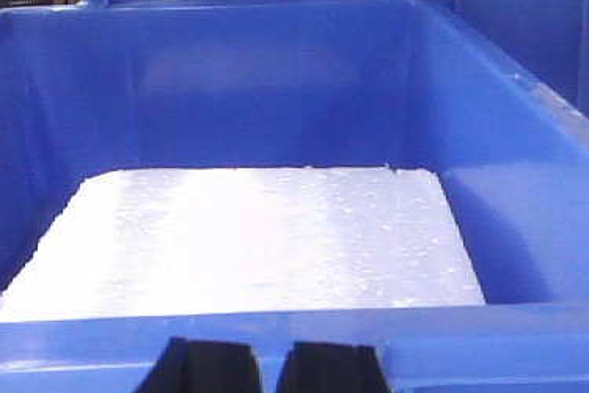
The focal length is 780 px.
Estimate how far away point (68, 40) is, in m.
0.613
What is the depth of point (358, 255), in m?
0.416
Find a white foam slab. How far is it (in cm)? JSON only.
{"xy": [248, 236], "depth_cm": 44.9}
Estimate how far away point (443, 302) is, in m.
0.372
